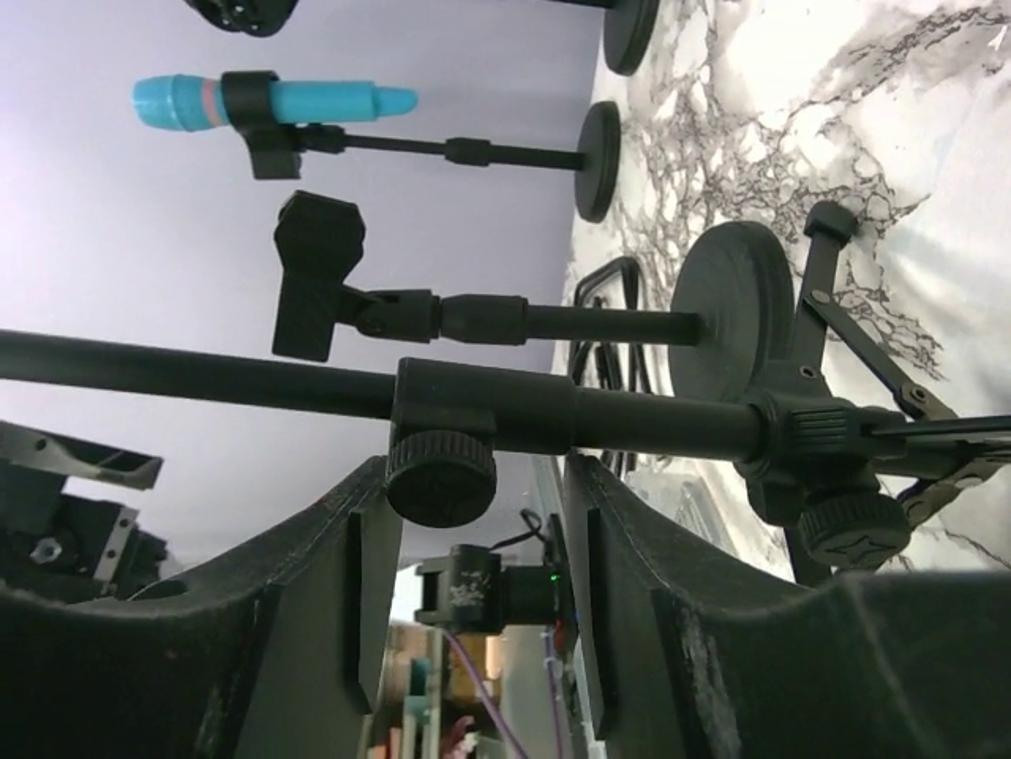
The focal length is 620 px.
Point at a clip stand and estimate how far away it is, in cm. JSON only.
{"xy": [275, 146], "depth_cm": 54.2}
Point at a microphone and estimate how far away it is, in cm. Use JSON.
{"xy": [177, 101], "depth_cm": 50.4}
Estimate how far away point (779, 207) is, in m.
0.281
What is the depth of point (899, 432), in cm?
13.3
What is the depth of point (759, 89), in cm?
30.4
